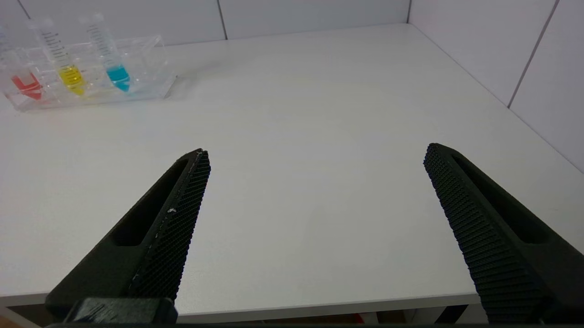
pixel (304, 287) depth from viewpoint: 24.3 centimetres
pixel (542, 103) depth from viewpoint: 34.3 centimetres
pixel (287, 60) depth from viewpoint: 57.1 centimetres
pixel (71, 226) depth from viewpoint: 30.4 centimetres
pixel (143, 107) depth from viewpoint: 47.5 centimetres
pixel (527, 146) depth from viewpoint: 33.9 centimetres
